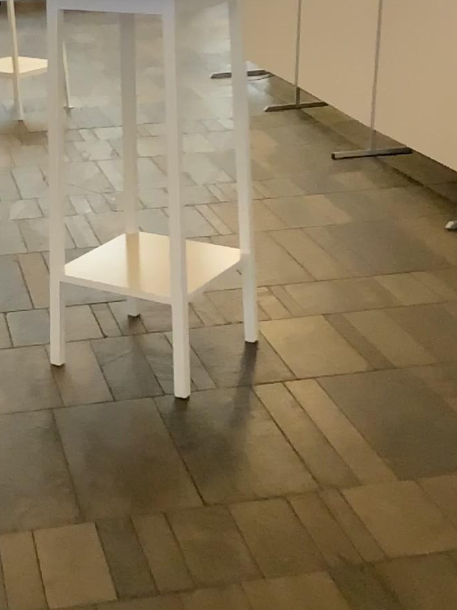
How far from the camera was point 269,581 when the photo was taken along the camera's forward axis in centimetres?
240

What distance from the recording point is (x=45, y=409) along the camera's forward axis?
3120 mm

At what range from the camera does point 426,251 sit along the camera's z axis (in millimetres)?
4386

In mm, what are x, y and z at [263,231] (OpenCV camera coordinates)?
(149, -315, 4645)

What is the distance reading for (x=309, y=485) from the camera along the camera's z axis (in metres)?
2.76

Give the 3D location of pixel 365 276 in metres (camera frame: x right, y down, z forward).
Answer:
(0.51, -0.11, 4.12)

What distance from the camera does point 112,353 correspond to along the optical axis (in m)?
3.46

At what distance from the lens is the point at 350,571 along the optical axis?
8.00 feet

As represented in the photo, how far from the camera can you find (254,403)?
3.16 metres

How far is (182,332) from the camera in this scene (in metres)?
3.13

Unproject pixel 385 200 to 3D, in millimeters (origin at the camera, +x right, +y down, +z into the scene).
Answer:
(713, -476, 5018)

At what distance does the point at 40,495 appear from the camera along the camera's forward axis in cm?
270
